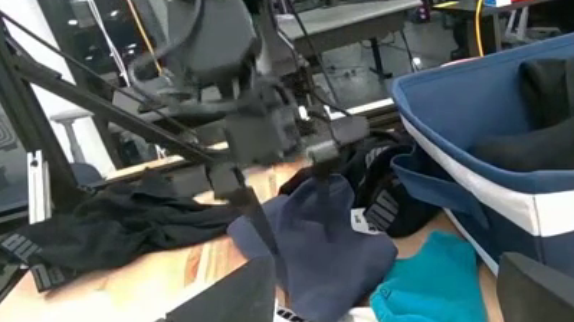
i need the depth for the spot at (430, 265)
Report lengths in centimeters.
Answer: 36.4 cm
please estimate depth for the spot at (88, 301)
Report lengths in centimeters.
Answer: 49.1 cm
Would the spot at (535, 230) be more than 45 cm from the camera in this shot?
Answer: no
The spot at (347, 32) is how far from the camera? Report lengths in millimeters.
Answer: 1138 mm
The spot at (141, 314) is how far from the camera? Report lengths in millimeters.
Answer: 439 mm
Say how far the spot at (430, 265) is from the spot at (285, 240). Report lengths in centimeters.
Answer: 14.6 cm
